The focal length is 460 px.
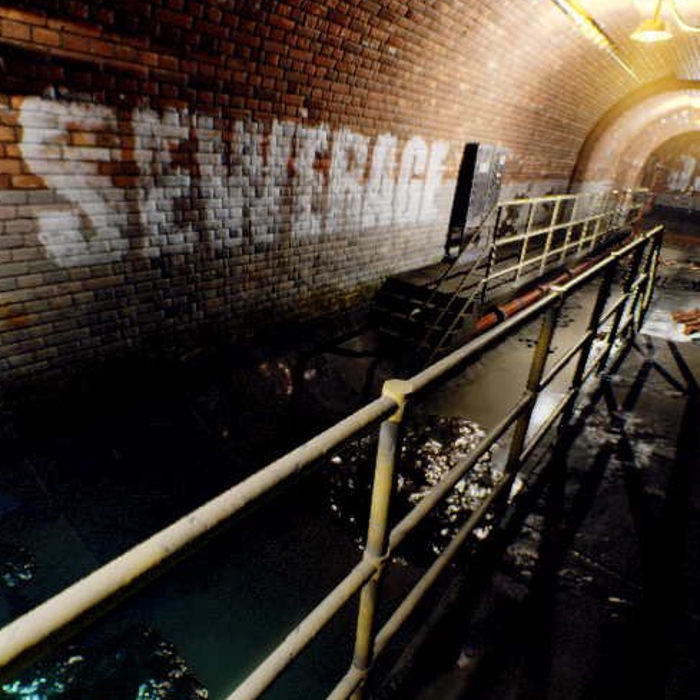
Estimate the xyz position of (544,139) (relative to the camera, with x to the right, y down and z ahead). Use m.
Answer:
(4.21, -4.53, 9.68)

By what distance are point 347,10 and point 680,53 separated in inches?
293

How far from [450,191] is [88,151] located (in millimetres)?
5523

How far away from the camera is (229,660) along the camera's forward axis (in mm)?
2643

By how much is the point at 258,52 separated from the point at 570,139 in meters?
9.78

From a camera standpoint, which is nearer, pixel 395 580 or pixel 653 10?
pixel 395 580

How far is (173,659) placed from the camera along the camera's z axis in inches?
103

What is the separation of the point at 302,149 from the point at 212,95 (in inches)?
44.9

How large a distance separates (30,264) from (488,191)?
6873 mm

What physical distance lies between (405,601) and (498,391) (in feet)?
14.9

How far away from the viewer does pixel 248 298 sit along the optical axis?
481 cm

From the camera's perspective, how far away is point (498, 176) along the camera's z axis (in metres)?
7.90

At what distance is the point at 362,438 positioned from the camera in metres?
4.61

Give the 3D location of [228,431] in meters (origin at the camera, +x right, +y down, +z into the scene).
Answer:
(-1.10, 0.75, 4.25)

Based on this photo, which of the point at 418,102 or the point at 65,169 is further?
the point at 418,102

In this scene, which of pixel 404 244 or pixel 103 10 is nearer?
pixel 103 10

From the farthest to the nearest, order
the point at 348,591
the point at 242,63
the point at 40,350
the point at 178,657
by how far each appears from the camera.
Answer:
1. the point at 242,63
2. the point at 40,350
3. the point at 178,657
4. the point at 348,591

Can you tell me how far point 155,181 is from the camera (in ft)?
12.0

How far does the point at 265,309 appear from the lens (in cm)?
505

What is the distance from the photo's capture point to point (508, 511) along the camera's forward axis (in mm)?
2457

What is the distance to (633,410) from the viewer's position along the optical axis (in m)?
3.58

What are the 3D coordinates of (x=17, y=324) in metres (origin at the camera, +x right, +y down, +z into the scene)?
(-2.29, -0.18, 3.27)

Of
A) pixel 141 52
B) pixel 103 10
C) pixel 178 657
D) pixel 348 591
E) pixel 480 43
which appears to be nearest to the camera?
pixel 348 591
